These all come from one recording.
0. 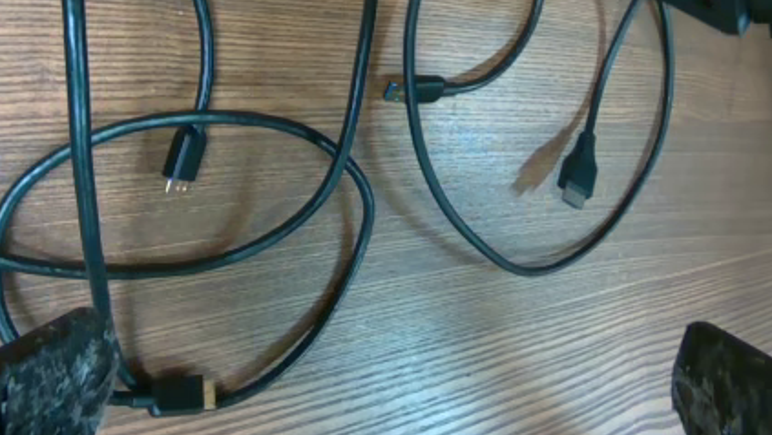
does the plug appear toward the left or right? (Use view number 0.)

right

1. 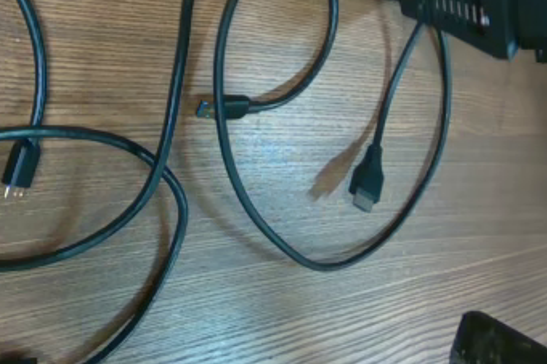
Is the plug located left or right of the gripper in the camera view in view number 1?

right

